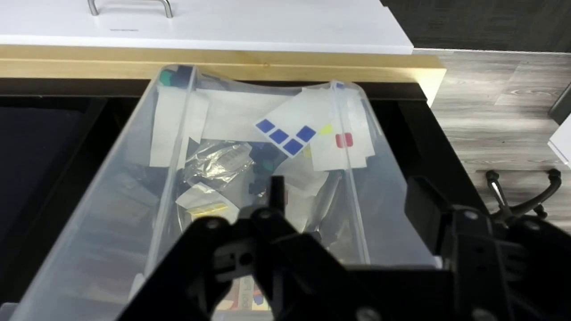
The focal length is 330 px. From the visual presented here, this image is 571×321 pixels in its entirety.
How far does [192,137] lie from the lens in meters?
0.31

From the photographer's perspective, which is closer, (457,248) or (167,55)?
(457,248)

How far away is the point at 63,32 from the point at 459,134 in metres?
1.78

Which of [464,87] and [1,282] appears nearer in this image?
[1,282]

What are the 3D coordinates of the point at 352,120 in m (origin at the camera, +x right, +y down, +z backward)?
(0.066, -0.042, -0.329)

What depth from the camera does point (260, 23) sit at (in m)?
0.48

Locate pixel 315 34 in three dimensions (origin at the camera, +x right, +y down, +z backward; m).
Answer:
(0.040, -0.182, -0.467)

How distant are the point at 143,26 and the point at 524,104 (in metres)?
1.79

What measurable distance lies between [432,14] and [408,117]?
111.9 centimetres

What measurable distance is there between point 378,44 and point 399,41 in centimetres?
3.3

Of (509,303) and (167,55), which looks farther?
(167,55)

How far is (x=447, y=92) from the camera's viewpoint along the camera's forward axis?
154.5 centimetres

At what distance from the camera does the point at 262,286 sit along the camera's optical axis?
11.6cm

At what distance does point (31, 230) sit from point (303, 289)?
0.899 ft

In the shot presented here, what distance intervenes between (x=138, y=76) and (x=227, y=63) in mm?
114

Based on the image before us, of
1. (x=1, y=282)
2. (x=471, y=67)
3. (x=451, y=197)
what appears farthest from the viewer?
(x=471, y=67)

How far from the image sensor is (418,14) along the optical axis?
1268mm

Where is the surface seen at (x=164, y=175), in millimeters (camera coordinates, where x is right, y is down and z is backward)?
(-103, 11, -275)

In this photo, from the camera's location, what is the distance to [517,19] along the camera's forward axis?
129.6 centimetres

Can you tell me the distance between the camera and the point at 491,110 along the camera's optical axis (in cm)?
163.3

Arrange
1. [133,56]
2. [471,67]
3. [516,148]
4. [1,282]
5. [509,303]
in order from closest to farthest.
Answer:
[509,303] → [1,282] → [133,56] → [471,67] → [516,148]

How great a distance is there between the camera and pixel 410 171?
34.5cm

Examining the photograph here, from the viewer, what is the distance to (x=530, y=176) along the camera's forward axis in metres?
2.02
